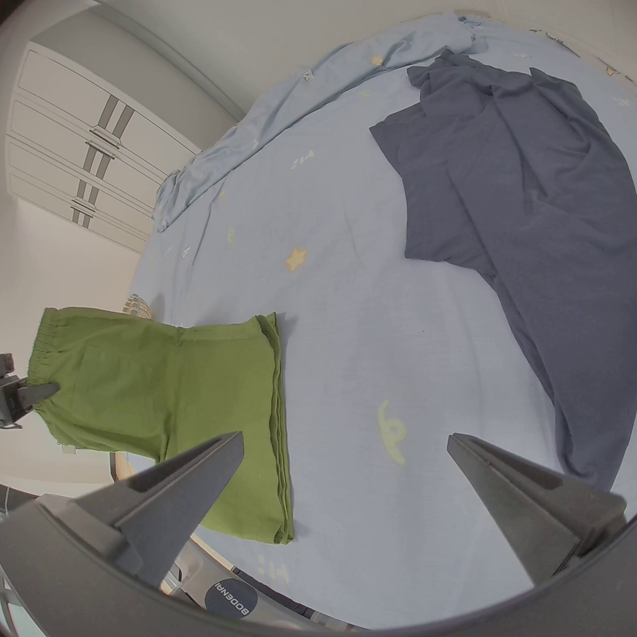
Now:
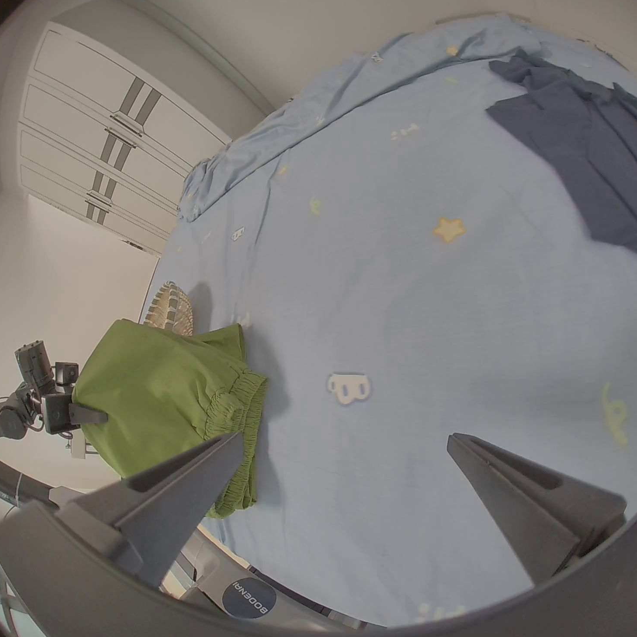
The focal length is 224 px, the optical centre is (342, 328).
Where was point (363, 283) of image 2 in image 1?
[239, 305]
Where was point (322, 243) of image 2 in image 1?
[226, 269]
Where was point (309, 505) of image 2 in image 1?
hidden
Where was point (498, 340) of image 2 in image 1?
[302, 354]
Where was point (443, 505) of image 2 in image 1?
[264, 476]
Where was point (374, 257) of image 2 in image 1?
[249, 284]
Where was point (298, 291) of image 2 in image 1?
[208, 308]
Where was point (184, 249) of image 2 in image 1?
[154, 259]
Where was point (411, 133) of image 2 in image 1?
[306, 161]
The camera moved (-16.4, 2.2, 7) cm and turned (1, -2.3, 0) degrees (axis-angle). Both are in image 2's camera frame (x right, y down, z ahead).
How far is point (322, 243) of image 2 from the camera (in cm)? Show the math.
Same point in image 1: (226, 269)
Lens distortion: too large to triangulate
Depth by eye ≈ 30.8 cm
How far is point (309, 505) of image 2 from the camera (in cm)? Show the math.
Same point in image 1: hidden, so can't triangulate
Depth by eye ≈ 20.6 cm
